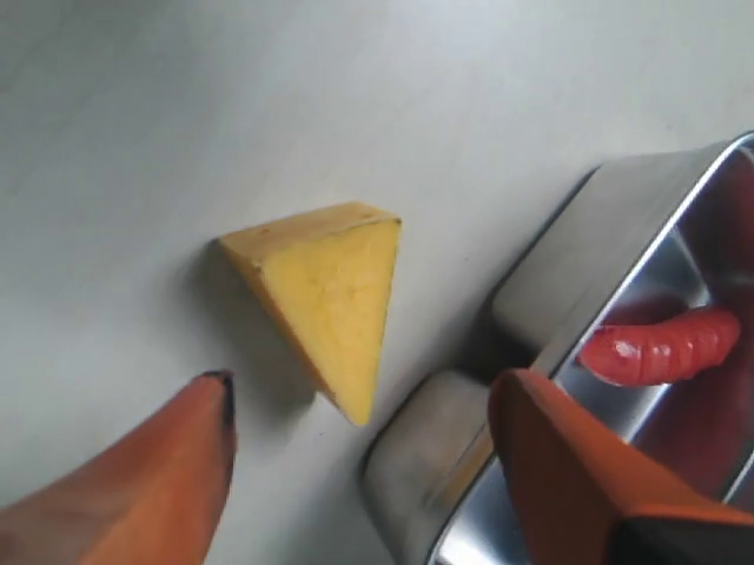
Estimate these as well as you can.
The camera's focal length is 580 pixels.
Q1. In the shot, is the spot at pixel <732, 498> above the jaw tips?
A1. no

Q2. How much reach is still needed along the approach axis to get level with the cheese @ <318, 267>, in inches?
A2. approximately 2.1 in

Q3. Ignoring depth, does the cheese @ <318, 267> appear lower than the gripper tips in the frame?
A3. no

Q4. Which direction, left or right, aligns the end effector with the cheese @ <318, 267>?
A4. left

